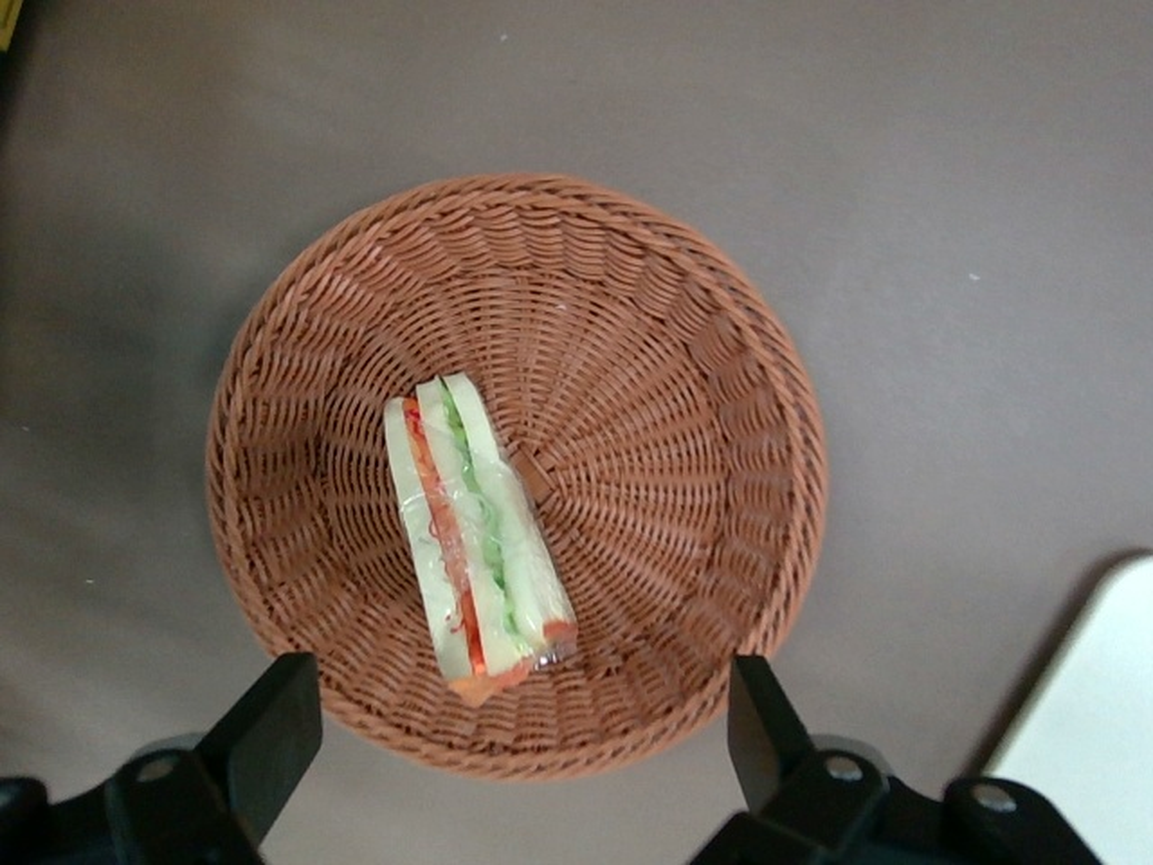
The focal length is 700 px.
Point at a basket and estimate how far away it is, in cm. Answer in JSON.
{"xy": [721, 359], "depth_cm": 33.5}
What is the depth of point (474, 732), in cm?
36.0
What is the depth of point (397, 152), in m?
0.35
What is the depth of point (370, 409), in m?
0.36
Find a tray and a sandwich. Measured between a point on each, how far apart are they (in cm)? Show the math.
Tray: at (1099, 721), depth ≈ 38.7 cm
Sandwich: at (480, 541), depth ≈ 28.9 cm
Difference in the image plane ≈ 35.0 cm
Depth difference = 38.7 − 28.9 = 9.8 cm
Straight-line distance = √(difference in the image plane² + depth difference²) = √(35.0² + 9.8²) = 36.3 cm
